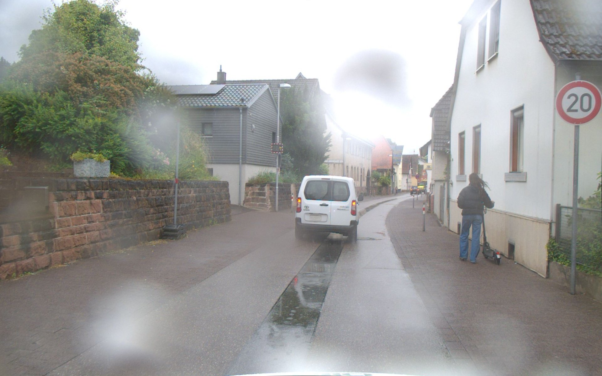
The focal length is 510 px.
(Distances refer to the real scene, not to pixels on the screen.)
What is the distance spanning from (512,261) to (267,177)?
18327mm

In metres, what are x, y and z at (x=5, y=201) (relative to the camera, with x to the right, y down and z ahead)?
(-5.73, 0.30, 9.65)

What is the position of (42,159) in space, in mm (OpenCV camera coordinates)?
(-6534, -609, 12547)

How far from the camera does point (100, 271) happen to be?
845 centimetres

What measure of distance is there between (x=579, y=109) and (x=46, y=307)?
7370mm

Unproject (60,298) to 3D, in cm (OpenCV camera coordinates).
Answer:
(-319, 140, 658)

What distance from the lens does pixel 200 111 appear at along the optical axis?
1061 inches

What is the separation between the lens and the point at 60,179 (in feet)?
33.7

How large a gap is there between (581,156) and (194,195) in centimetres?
1083

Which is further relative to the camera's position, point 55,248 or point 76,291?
point 55,248

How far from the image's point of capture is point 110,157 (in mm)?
11864

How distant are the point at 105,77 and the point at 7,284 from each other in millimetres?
8008

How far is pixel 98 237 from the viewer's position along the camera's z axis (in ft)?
32.0

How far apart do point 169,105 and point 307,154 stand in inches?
806

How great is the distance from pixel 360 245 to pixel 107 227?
6.51 m

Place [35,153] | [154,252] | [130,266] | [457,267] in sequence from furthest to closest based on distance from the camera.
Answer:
[35,153] > [154,252] > [457,267] > [130,266]

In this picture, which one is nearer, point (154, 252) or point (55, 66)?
point (154, 252)

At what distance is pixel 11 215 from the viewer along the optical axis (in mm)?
8956

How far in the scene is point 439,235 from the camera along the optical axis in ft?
51.7

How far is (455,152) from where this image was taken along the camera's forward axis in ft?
55.6

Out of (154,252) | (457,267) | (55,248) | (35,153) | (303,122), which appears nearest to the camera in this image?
(55,248)

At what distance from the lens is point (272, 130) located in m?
30.8

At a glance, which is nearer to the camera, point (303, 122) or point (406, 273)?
point (406, 273)
